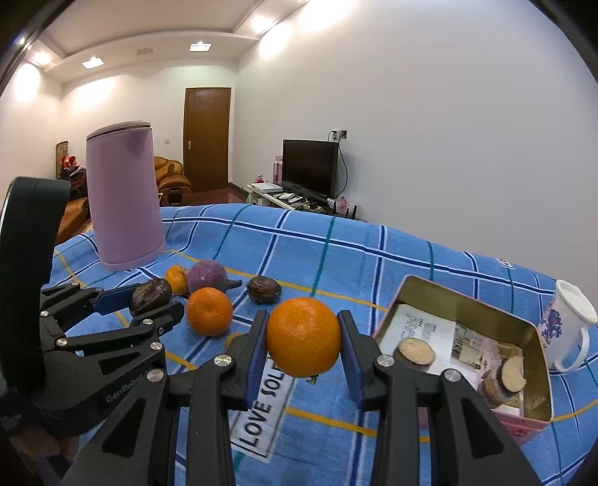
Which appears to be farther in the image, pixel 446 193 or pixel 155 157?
pixel 155 157

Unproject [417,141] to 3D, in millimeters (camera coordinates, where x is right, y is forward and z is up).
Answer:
(700, 1135, 705)

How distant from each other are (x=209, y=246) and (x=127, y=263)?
146 millimetres

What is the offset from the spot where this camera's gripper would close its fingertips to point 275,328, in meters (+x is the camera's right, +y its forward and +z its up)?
(-0.013, -0.027, 0.004)

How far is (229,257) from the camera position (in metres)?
0.329

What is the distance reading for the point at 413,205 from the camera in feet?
4.194

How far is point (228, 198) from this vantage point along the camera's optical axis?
3633 millimetres

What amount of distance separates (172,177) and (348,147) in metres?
2.666

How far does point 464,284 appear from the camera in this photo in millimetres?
262

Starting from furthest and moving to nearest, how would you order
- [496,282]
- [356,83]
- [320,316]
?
[356,83] → [496,282] → [320,316]

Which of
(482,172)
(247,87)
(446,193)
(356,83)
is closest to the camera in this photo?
(482,172)

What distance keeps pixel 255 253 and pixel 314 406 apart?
0.230 metres

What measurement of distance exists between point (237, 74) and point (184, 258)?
15.557 feet

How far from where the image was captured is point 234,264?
0.322 metres

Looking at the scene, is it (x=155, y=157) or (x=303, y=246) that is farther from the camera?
(x=155, y=157)

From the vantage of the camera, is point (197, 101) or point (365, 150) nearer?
point (365, 150)

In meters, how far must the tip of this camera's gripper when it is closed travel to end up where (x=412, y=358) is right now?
0.100

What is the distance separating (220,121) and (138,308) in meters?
4.622

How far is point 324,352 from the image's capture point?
0.096 metres

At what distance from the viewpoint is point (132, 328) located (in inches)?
4.11

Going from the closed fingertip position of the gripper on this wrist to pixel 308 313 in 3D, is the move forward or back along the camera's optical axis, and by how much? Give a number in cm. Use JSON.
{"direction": "back", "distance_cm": 2.6}

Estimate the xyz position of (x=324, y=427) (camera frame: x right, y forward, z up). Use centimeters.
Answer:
(1.7, 13.6, -12.5)

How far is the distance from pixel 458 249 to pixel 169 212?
1.336 m

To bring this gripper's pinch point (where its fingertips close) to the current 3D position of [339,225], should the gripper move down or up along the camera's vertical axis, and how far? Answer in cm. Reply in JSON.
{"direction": "up", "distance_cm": 8.5}

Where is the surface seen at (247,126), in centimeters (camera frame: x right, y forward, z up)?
(-87.9, 319.7, 210.9)

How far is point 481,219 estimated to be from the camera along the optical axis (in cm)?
92.1

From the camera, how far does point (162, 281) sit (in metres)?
0.161
